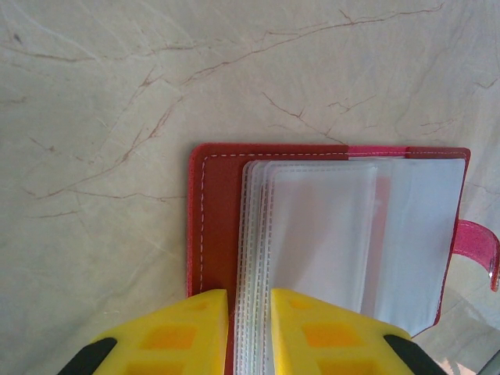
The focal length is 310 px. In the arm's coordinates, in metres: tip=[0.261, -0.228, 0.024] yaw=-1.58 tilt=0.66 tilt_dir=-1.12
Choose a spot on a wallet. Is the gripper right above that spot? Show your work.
Wallet: pixel (353, 226)
Where the gripper would land: (247, 304)
Gap right in the image: about 0.049 m
Gap up in the image: about 0.015 m
Image right, in the arm's axes = (cos(yaw), sin(yaw)) = (cos(-1.58), sin(-1.58)) = (-0.009, -1.000)
Image up, in the arm's axes = (-sin(yaw), cos(yaw)) = (1.000, -0.009)
Move = gap right * image right + gap up * image up = 0.049 * (-0.009, -1.000) + 0.015 * (1.000, -0.009) = (0.015, -0.049) m
Goal = tip + move = (0.261, -0.228) + (0.015, -0.049) = (0.276, -0.277) m
Distance to move = sqrt(0.015^2 + (-0.049)^2) = 0.051 m
Lined up (within 0.02 m)? 0.051 >= 0.02, so no
